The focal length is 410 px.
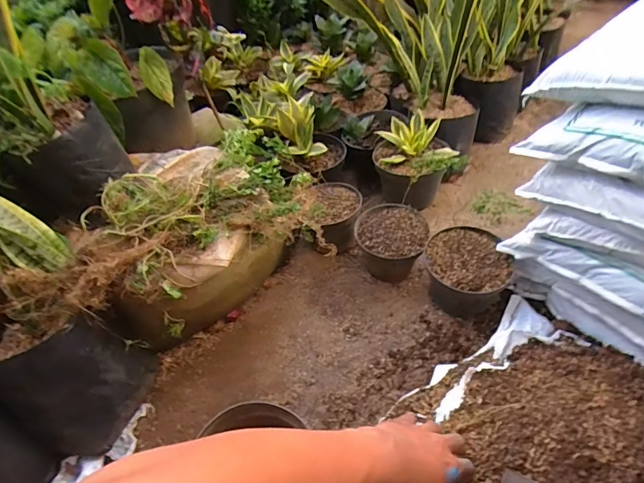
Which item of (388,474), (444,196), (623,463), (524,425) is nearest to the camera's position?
(388,474)

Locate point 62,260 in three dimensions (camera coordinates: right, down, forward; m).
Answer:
(-0.375, 0.028, 0.595)

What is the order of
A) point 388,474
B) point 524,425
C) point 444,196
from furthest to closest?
1. point 444,196
2. point 524,425
3. point 388,474

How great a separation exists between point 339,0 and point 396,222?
452 millimetres

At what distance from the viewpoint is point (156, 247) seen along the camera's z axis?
0.629 meters

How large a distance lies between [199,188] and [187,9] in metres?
0.388

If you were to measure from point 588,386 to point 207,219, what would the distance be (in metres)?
0.615

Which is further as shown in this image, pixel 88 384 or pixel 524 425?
pixel 88 384

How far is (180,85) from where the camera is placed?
33.12 inches

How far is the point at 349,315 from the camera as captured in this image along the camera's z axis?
2.673 ft

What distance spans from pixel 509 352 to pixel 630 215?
10.42 inches

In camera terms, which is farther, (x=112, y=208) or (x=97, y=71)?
(x=97, y=71)

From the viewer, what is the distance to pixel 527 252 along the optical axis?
0.704 metres

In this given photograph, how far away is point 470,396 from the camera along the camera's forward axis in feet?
1.956

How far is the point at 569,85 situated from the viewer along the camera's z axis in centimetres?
55.7

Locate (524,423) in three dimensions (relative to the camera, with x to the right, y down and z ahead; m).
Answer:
(0.253, 0.227, 0.514)

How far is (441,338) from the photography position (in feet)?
2.519

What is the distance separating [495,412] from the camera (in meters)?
0.558

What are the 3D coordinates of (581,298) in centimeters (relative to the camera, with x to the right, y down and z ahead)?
(43.8, 9.7, 69.5)

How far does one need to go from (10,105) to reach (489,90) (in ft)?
3.526

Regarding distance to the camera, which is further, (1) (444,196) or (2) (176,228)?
(1) (444,196)

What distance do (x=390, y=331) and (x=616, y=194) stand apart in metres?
0.425

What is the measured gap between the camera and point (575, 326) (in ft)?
2.387
